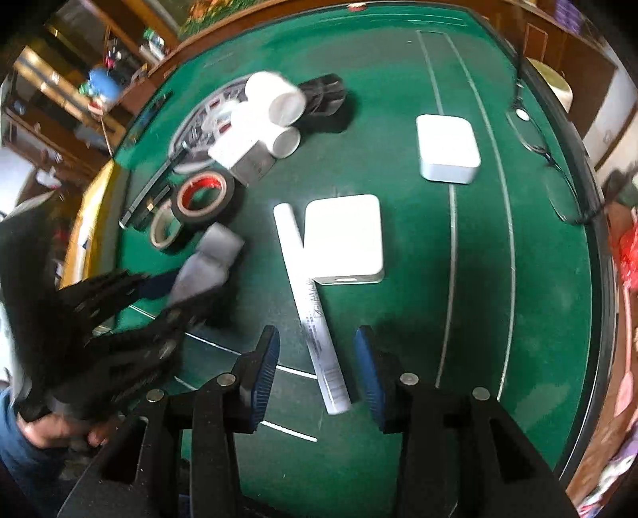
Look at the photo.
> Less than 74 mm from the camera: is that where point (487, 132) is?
no
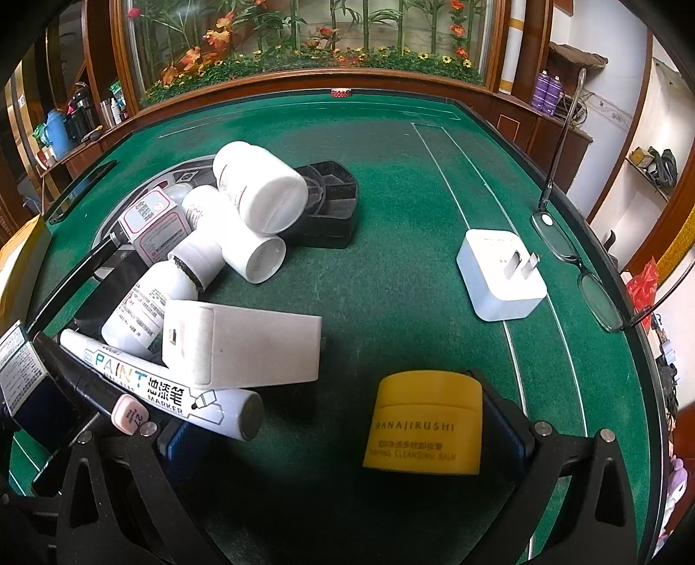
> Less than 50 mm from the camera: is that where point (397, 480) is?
no
